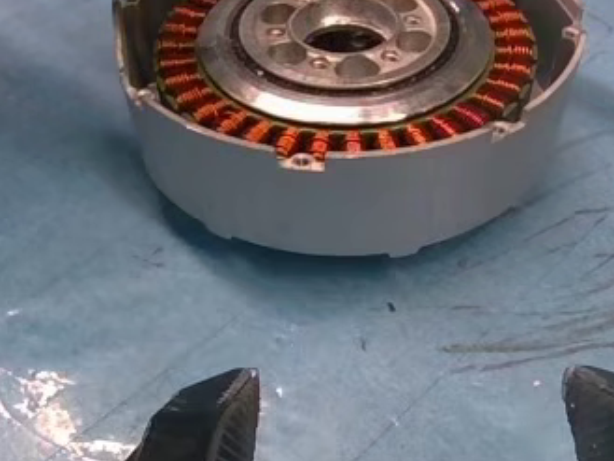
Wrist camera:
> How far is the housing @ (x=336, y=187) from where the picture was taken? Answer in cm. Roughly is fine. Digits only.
13
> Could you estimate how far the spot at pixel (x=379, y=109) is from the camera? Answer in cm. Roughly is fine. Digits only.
14
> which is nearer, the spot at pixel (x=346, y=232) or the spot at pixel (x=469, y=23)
spot at pixel (x=346, y=232)
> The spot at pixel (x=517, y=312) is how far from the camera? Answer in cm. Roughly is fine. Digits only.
14
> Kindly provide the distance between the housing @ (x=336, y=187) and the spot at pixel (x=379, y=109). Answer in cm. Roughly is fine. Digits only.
2
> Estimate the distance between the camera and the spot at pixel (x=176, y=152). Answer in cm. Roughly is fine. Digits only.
13
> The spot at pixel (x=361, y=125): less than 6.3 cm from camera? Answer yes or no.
no
